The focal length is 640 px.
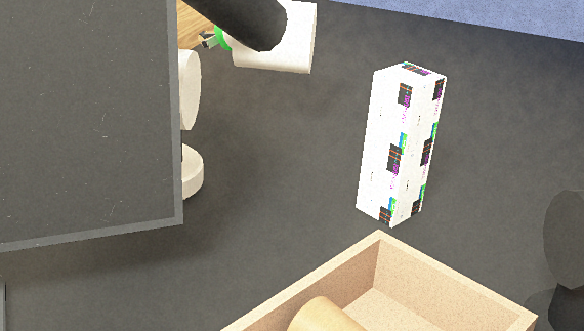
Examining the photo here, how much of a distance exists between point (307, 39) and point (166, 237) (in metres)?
0.351

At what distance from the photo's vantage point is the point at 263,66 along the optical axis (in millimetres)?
981

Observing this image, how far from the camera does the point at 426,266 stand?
2.246 feet

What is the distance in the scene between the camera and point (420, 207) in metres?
0.909

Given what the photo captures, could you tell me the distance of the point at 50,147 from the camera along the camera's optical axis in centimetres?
59.8

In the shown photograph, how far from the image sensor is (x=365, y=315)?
71.2cm

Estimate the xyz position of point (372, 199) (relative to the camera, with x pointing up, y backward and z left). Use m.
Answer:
(-0.047, -0.881, -0.112)

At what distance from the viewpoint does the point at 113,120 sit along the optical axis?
1.989 ft

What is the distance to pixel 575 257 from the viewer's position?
595 millimetres

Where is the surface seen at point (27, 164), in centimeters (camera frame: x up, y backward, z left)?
(0.1, -59.8, 24.2)

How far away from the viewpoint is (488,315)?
64.7 centimetres

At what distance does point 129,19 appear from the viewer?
567 mm

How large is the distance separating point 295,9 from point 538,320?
550 mm

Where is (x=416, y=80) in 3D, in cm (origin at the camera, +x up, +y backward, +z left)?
(10.6, -79.4, -15.5)
